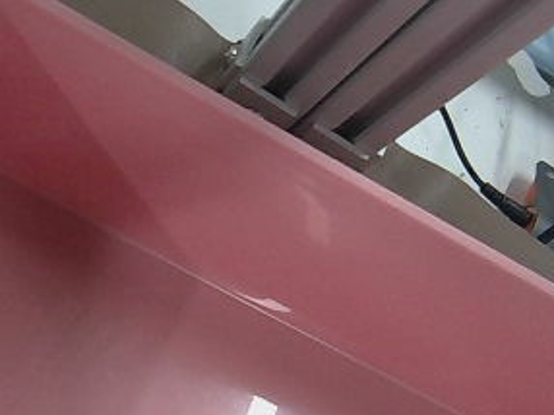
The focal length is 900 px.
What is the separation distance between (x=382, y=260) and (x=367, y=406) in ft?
0.278

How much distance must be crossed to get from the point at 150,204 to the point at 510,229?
0.582ft

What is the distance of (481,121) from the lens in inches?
22.29

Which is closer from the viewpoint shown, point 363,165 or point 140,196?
point 140,196

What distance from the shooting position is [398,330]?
32.5cm

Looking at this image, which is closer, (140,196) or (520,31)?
(520,31)

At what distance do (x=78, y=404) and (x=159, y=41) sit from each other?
0.149 m

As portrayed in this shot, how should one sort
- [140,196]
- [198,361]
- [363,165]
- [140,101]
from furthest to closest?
[363,165] → [198,361] → [140,196] → [140,101]

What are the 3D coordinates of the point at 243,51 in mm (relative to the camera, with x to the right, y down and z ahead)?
(-13, -60, 351)

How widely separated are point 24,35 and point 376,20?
0.113 m

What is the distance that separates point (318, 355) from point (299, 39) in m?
0.119

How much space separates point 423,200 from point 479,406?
0.290 ft

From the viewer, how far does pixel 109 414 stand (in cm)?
30.6

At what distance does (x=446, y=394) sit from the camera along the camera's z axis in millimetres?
357

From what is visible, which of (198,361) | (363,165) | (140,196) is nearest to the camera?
(140,196)

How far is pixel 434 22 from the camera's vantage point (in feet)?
0.944

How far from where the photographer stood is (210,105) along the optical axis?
0.815 feet

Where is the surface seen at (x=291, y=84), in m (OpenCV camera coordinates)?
(0.005, -0.046, 0.342)

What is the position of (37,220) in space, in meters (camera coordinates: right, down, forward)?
(-0.086, 0.004, 0.317)

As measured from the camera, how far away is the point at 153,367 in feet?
1.044

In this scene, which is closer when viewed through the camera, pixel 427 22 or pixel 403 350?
pixel 427 22

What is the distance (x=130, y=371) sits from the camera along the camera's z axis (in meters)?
0.314

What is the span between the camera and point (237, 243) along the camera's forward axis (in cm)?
30.9
